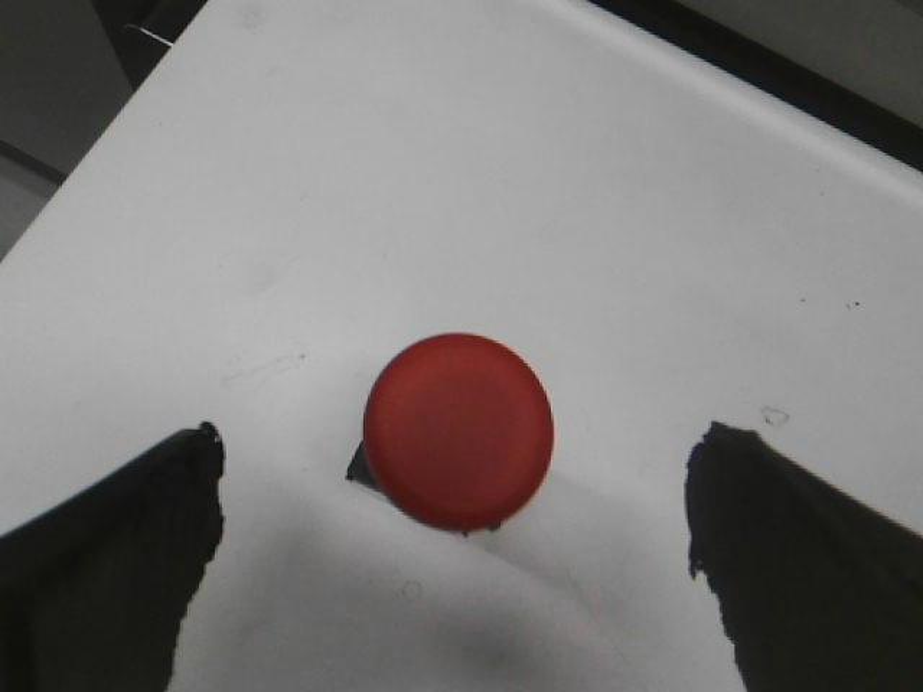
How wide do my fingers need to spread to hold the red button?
Around 1.5 inches.

